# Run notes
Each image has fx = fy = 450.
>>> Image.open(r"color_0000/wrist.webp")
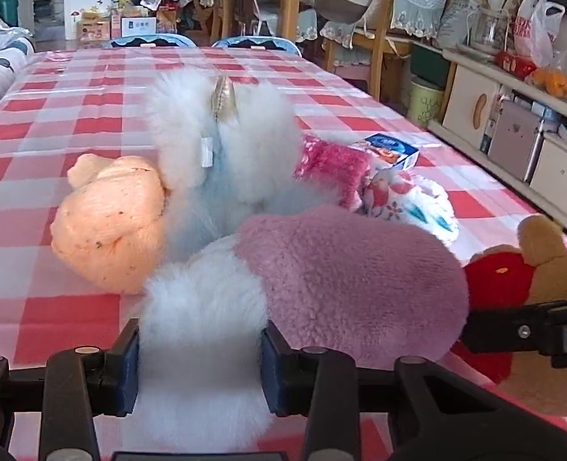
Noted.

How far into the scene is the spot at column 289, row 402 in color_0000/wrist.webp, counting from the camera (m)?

0.10 m

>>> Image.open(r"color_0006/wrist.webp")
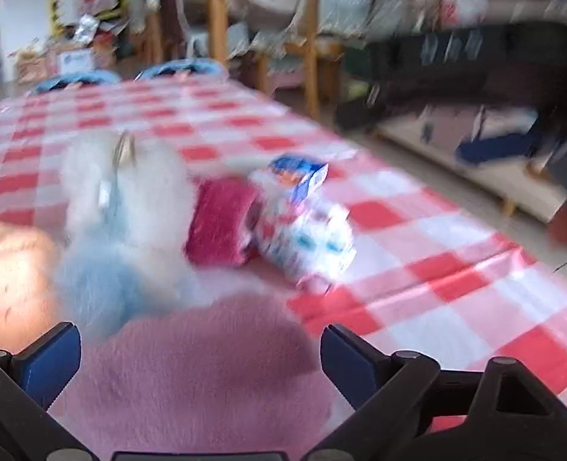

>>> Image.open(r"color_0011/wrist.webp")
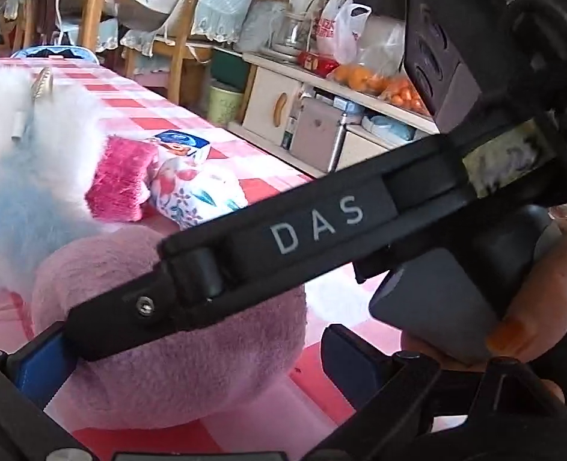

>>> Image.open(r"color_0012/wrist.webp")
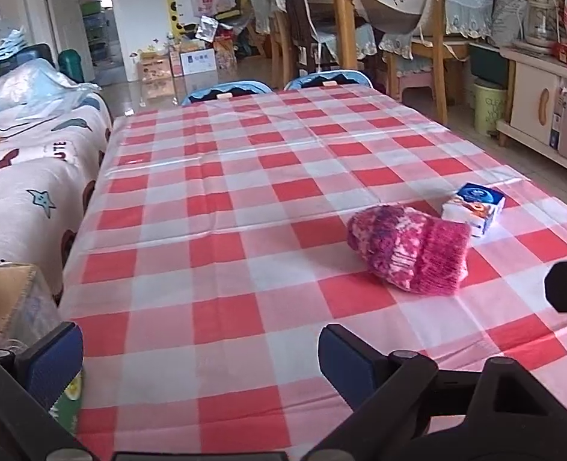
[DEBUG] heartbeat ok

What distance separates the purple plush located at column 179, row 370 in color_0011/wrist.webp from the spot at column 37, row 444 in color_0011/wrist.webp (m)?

0.08 m

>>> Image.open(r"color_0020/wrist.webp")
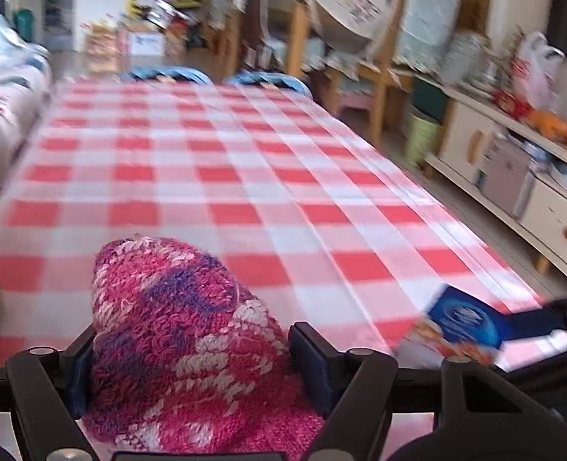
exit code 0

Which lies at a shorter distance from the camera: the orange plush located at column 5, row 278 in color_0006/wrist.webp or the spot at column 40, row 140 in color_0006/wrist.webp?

the orange plush located at column 5, row 278 in color_0006/wrist.webp

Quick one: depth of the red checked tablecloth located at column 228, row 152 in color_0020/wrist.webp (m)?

0.65 m

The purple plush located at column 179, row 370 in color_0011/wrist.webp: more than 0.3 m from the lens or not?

no

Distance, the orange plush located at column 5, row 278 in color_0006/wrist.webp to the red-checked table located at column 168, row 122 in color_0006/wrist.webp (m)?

0.48 m

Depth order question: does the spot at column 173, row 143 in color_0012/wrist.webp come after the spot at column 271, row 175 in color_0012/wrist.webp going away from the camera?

yes

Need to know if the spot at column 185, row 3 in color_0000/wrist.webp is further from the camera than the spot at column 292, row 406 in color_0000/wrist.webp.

yes

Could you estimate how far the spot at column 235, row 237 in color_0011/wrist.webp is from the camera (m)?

0.09 m

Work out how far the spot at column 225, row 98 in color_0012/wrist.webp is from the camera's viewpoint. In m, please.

1.05 m

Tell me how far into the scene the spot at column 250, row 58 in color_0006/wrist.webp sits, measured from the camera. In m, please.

2.27 m

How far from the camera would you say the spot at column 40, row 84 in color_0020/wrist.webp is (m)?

1.33 m

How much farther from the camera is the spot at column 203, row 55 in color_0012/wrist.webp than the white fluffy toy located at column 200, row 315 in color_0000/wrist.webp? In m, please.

3.69 m

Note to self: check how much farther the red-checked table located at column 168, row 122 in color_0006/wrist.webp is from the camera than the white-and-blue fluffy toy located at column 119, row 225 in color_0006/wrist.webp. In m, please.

0.41 m

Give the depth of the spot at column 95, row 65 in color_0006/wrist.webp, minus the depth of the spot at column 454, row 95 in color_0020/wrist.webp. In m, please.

1.85 m

